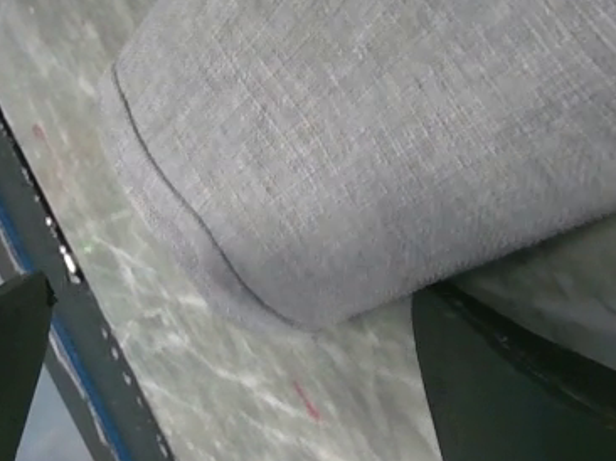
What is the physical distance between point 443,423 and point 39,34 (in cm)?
20.8

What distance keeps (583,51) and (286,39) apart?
2.10 inches

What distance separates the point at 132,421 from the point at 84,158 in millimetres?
149

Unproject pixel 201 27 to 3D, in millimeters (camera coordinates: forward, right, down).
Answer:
(136, -23, -43)

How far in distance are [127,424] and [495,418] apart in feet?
0.910

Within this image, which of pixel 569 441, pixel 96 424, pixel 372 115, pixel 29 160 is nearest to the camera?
pixel 569 441

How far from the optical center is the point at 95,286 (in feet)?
1.003

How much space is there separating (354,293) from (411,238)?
0.079 feet

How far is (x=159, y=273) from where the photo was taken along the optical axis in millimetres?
250

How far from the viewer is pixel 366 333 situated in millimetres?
176

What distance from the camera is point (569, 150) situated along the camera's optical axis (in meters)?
0.096

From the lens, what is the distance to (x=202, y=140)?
0.146 metres

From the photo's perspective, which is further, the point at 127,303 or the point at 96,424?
the point at 96,424

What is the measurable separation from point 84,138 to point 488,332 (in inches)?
7.55

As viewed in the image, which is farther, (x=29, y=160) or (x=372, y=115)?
(x=29, y=160)

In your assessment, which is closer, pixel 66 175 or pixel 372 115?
pixel 372 115

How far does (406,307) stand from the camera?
0.529 ft

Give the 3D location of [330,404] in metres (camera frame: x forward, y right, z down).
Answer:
(0.200, 0.006, 0.052)

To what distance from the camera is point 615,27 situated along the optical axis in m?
0.085

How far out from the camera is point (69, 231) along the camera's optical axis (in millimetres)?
303

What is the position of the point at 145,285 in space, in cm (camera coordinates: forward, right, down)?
(26.4, -6.6, 2.2)

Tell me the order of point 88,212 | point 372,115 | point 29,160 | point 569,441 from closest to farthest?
point 569,441 → point 372,115 → point 88,212 → point 29,160

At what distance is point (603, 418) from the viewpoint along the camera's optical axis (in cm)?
7.6
